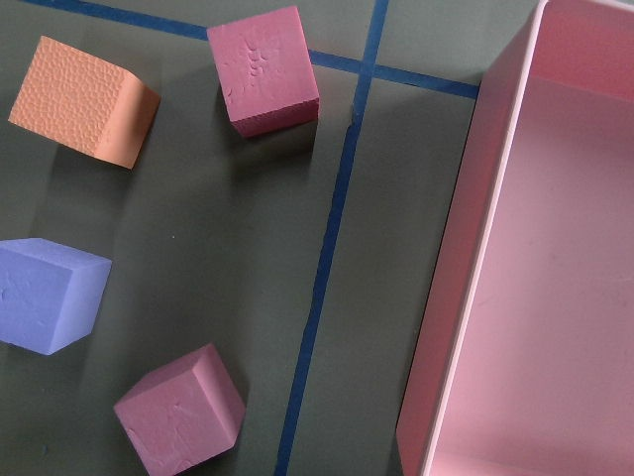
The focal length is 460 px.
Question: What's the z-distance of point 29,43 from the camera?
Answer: 13.7 inches.

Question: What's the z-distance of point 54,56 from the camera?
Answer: 11.4 inches.

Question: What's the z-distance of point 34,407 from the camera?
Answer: 14.1 inches.

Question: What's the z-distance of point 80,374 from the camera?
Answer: 14.1 inches.

